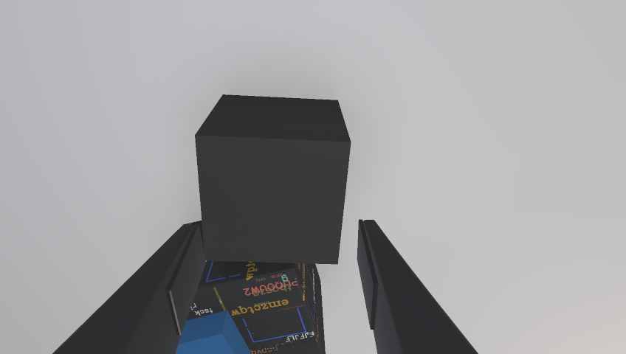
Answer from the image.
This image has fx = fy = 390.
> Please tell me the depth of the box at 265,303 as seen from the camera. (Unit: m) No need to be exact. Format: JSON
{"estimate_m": 0.18}
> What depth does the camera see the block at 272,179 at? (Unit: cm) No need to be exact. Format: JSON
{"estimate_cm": 15}
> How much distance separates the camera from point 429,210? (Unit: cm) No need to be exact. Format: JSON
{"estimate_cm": 23}
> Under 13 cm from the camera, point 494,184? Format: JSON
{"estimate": false}
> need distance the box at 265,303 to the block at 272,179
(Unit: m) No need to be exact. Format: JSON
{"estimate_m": 0.06}
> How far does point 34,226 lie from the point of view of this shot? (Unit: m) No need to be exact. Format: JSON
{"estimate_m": 0.23}
